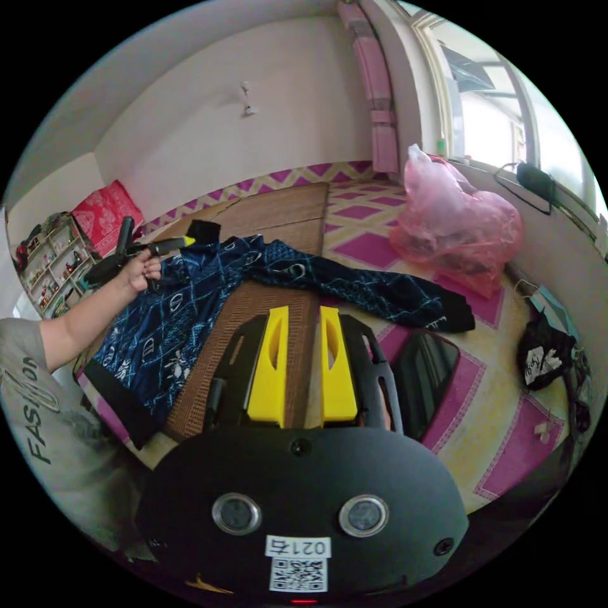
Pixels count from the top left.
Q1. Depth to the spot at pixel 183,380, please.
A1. 0.267 meters

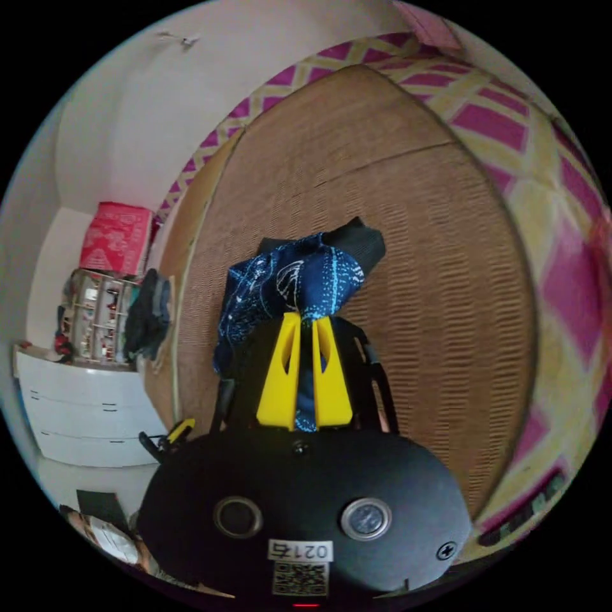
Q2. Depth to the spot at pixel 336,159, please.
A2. 0.295 meters

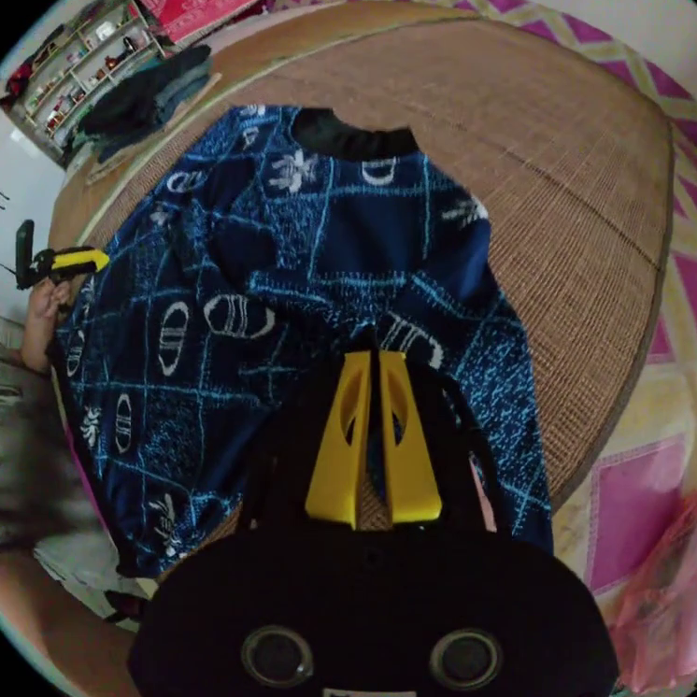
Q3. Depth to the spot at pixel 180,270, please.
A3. 0.280 meters

